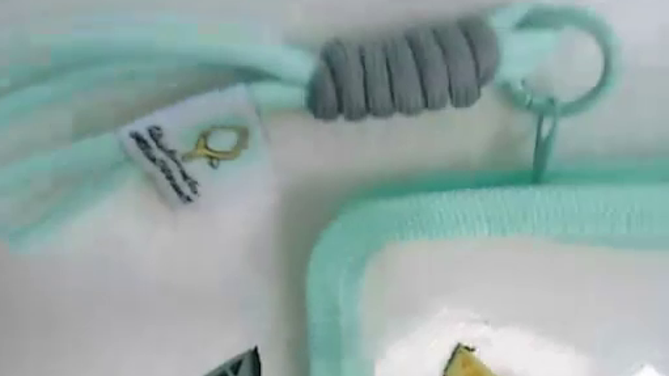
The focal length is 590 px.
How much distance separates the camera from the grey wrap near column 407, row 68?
13.6 cm
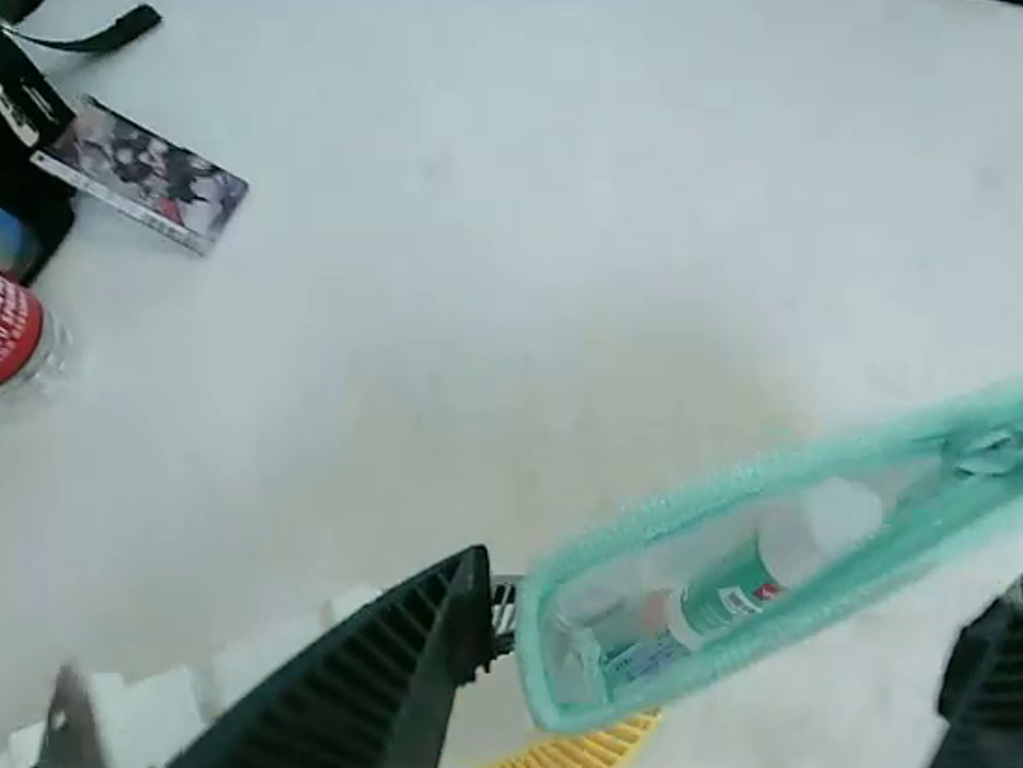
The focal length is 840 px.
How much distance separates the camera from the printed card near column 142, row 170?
45.3 cm
